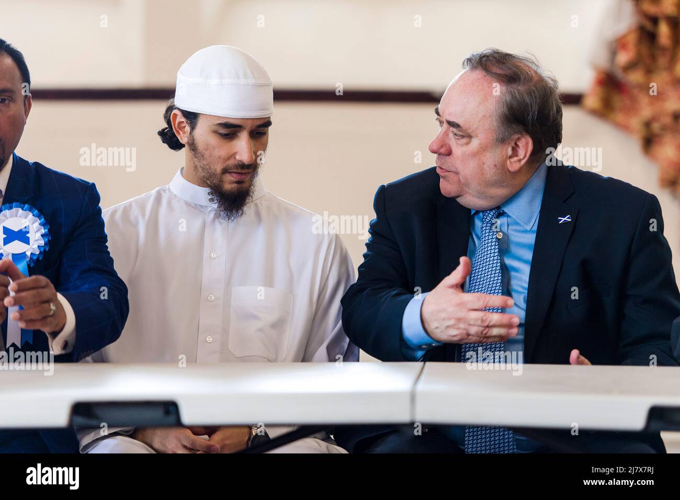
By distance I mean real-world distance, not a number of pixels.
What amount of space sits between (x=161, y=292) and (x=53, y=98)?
7.63ft

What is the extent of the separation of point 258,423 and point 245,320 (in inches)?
44.1

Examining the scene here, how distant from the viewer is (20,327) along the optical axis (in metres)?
2.10

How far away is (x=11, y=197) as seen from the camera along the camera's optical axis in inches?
88.8

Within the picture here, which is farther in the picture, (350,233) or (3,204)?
(350,233)

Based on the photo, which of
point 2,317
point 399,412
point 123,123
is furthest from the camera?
point 123,123

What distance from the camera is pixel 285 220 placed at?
262 cm

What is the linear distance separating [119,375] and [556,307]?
4.10ft

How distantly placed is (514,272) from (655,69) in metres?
2.57

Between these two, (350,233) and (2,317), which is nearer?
(2,317)

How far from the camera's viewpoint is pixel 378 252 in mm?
2297

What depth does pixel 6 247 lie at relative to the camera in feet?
7.04

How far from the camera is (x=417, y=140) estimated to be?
436cm

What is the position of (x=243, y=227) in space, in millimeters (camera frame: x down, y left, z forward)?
(-76, 330, 2586)

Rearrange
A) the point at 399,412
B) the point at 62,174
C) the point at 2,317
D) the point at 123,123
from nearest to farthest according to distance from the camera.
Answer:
1. the point at 399,412
2. the point at 2,317
3. the point at 62,174
4. the point at 123,123

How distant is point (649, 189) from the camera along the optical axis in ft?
14.1

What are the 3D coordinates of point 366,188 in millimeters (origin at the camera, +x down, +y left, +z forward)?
(-353, -152, 4344)

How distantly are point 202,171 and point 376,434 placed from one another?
3.52ft

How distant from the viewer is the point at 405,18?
4.44 metres

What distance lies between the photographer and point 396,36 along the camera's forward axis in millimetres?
4430

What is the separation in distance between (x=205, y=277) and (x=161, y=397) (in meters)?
1.15

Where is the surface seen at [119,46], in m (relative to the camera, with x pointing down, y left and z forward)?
(-1.17, 1.26, 4.33)
